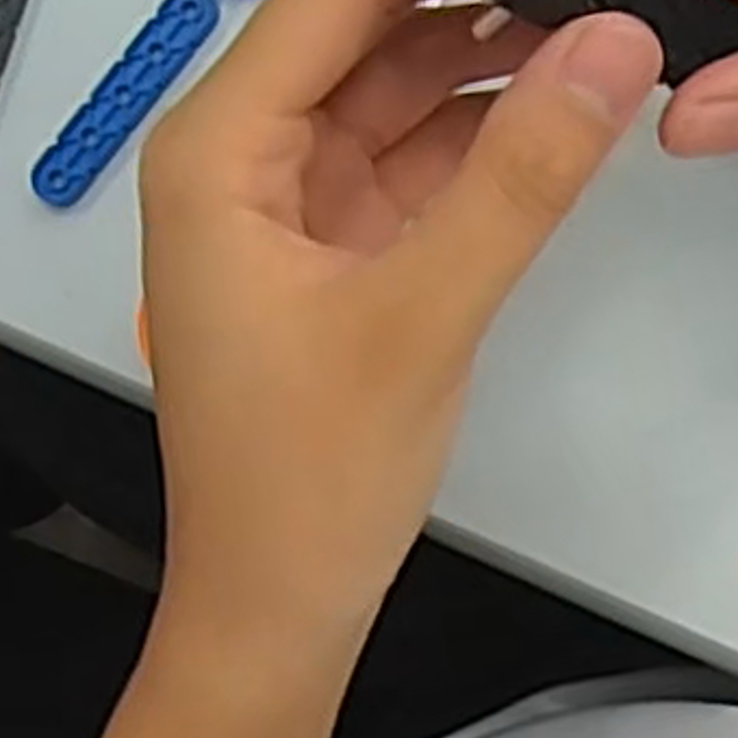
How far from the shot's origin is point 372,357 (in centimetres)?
22.4

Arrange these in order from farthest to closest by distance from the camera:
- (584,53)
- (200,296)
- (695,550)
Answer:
(695,550)
(200,296)
(584,53)

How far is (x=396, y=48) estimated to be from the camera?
0.861 ft

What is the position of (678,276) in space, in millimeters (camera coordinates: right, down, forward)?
(72, -21, 319)

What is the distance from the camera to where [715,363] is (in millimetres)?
317

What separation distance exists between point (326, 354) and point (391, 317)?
0.52 inches

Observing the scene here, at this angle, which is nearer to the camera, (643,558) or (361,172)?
(361,172)

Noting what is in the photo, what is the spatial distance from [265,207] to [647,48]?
68mm

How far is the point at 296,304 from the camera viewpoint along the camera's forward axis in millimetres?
227

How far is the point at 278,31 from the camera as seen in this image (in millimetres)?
227

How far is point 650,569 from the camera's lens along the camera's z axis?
319 mm

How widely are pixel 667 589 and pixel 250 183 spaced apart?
14.7 centimetres

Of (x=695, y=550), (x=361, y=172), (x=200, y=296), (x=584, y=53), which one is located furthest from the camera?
(x=695, y=550)

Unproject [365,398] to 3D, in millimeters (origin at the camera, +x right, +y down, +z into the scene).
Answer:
(0, 5, 227)

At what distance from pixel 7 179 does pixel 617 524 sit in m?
0.17

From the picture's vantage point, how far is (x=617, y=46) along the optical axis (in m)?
0.21

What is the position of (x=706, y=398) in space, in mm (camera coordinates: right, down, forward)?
(77, 7, 318)

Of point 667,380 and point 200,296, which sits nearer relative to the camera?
point 200,296

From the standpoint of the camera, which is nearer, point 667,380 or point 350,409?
point 350,409

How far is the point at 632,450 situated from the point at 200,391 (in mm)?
123

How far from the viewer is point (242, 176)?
0.23 meters

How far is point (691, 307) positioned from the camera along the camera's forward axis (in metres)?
0.32
